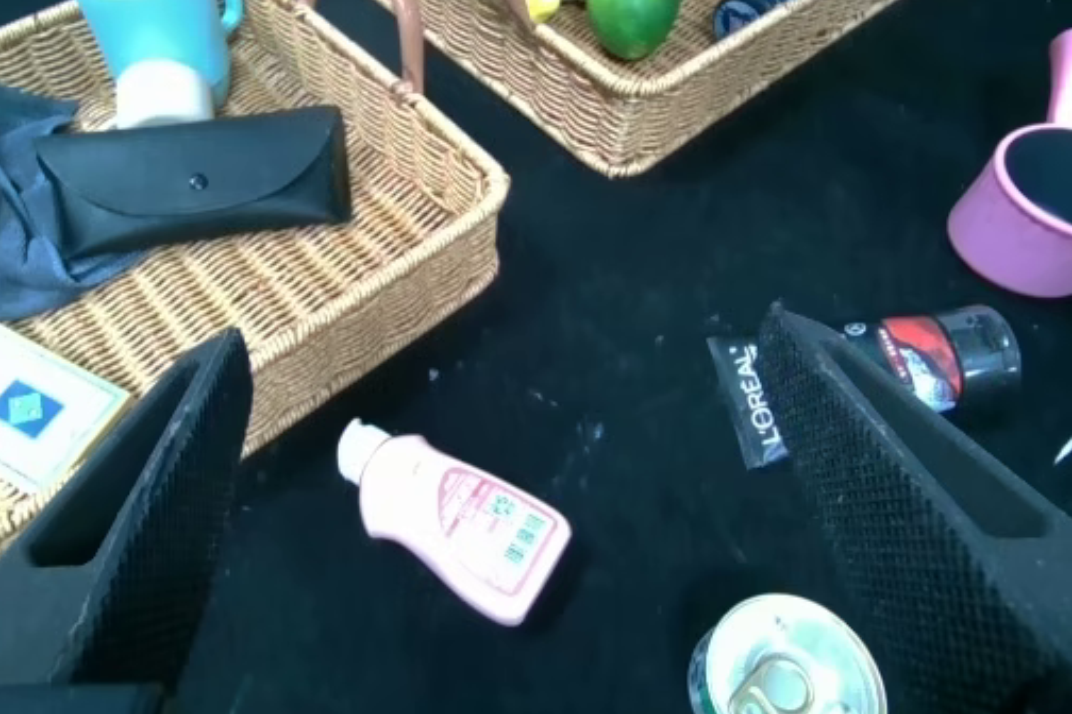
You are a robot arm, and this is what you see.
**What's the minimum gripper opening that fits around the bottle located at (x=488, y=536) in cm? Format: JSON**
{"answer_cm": 4}

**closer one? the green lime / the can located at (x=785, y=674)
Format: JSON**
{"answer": "can"}

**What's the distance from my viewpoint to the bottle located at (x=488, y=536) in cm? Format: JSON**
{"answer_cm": 29}

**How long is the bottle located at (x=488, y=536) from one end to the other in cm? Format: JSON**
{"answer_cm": 11}

